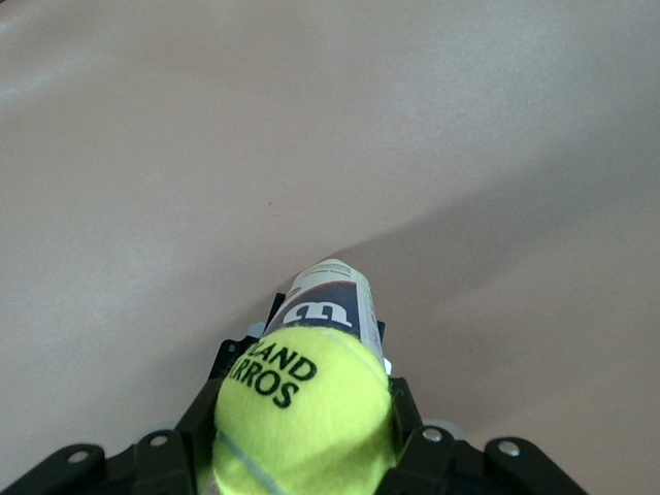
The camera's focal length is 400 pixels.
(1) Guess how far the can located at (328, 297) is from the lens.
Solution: 0.222 m.
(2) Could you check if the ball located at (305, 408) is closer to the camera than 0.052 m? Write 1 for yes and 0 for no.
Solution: 0
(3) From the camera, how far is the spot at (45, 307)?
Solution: 0.392 m.
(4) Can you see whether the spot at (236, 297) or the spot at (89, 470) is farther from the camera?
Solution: The spot at (236, 297).
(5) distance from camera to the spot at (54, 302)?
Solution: 0.391 m.
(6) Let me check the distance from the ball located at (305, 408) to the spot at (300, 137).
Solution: 0.289 m.
